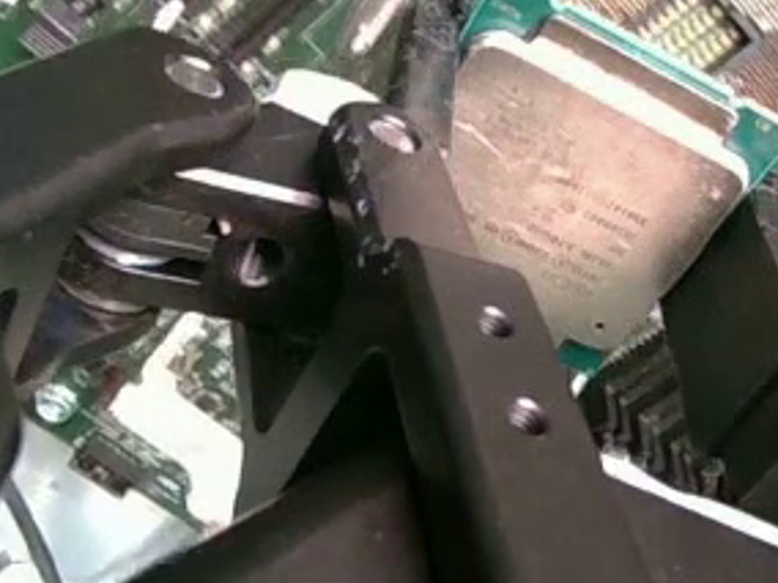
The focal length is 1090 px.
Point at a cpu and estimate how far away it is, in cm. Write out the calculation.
Position in the image: (593, 168)
Opposite edges: (456, 105), (703, 247)
Size in pixels = √((703 − 456)² + (247 − 105)²) = 285 px
Physical size ≈ 3.9 cm
Depth = focal length × physical size / size in pixels = 1090 × 3.9 / 285 = 14.9 cm
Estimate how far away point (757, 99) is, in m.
0.175
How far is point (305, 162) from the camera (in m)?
0.117
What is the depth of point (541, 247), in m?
0.147
